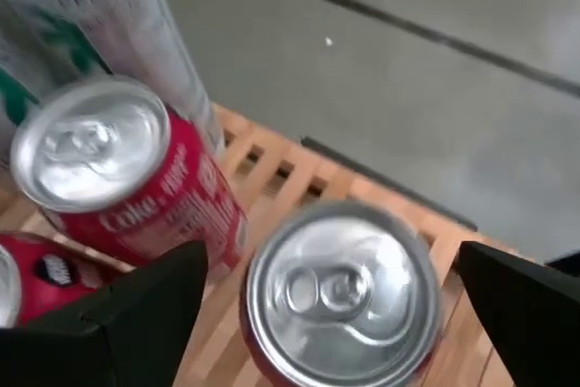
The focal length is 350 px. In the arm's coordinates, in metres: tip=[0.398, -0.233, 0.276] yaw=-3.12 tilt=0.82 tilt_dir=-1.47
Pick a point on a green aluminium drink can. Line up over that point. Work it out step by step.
Green aluminium drink can: pixel (5, 76)
Going straight down, the gripper lands at: (343, 252)
Error right in the picture: about -0.122 m
Error up in the picture: about 0.063 m
Picture right, in the arm's axes = (cos(yaw), sin(yaw)) = (cos(-3.12), sin(-3.12)) = (-1.000, -0.022)
Picture up, in the arm's axes = (-sin(yaw), cos(yaw)) = (0.022, -1.000)
Move = error right * picture right + error up * picture up = -0.122 * (-1.000, -0.022) + 0.063 * (0.022, -1.000) = (0.123, -0.060) m
New position = tip + move = (0.398, -0.233) + (0.123, -0.060) = (0.521, -0.293) m
Length of the move = sqrt(0.123^2 + (-0.060)^2) = 0.137 m
Lined up before the move (within 0.02 m)? 0.137 >= 0.02, so no
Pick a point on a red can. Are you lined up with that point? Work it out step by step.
Red can: pixel (25, 274)
Going straight down, the gripper lands at: (343, 252)
Error right in the picture: about -0.098 m
Error up in the picture: about -0.008 m
Picture right, in the arm's axes = (cos(yaw), sin(yaw)) = (cos(-3.12), sin(-3.12)) = (-1.000, -0.022)
Picture up, in the arm's axes = (-sin(yaw), cos(yaw)) = (0.022, -1.000)
Move = error right * picture right + error up * picture up = -0.098 * (-1.000, -0.022) + (-0.008) * (0.022, -1.000) = (0.098, 0.010) m
New position = tip + move = (0.398, -0.233) + (0.098, 0.010) = (0.496, -0.223) m
Length of the move = sqrt(0.098^2 + 0.010^2) = 0.099 m
Lined up (within 0.02 m)? 0.099 >= 0.02, so no
